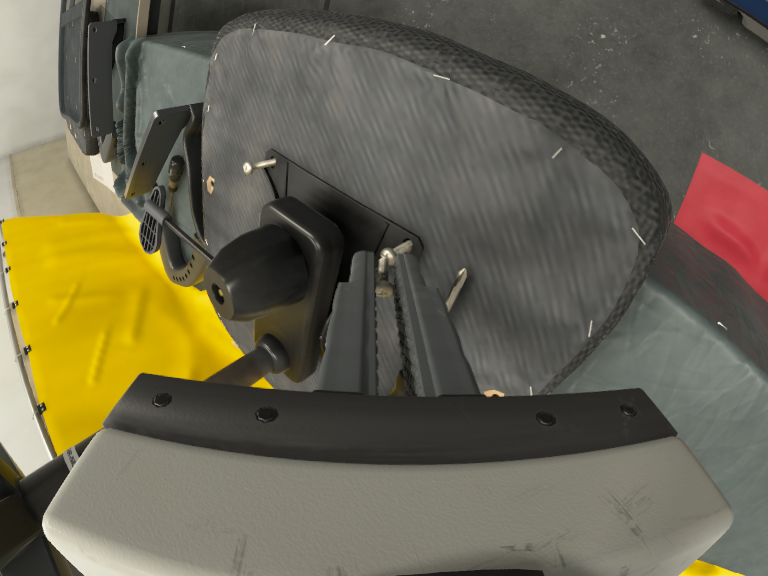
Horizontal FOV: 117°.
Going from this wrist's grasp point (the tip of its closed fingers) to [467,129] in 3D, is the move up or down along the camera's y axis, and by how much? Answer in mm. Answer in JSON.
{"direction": "up", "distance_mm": 85}

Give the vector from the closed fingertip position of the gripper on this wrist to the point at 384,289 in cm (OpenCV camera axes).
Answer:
(0.0, 0.9, -0.3)

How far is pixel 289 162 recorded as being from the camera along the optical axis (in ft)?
0.993

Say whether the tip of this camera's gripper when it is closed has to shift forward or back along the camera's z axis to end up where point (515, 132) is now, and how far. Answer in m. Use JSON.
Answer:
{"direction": "back", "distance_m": 0.019}

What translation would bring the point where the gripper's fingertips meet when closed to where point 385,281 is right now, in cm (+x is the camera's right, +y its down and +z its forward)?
(0.1, 0.5, -0.3)

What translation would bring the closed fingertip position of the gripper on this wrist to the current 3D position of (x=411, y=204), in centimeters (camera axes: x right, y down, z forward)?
(1.9, -4.9, 4.4)

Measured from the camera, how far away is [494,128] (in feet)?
0.639

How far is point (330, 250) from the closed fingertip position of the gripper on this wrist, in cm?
7.1

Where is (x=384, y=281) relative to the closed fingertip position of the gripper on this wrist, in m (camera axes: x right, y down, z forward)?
(0.000, 0.005, -0.003)

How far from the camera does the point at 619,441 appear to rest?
65 millimetres

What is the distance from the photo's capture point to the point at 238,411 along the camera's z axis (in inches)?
2.73

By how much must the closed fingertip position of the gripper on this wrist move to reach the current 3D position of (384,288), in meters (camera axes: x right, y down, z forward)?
(0.000, 0.009, -0.003)

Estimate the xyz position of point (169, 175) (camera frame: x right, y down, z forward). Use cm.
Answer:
(-36.0, -18.9, 54.2)

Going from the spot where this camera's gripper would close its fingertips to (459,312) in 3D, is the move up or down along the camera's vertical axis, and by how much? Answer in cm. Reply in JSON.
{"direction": "down", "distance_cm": 2.6}

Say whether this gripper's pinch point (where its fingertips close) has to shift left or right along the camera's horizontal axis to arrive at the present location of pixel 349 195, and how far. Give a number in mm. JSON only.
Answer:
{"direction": "left", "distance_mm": 26}

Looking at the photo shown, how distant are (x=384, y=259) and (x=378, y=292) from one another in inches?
0.91

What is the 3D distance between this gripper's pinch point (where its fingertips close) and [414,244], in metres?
0.060

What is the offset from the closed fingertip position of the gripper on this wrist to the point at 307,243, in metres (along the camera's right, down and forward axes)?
(-0.054, -0.023, 0.053)
